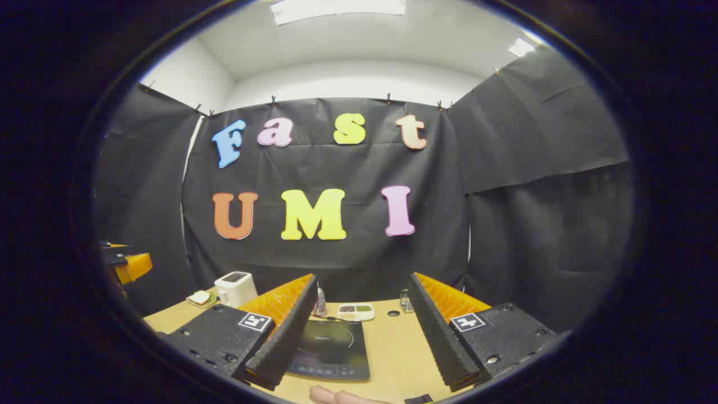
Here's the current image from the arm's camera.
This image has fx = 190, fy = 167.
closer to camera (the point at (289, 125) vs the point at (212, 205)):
The point at (212, 205).
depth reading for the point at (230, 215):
883 millimetres.
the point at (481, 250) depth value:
796 millimetres.
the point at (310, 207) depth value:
1007 millimetres.
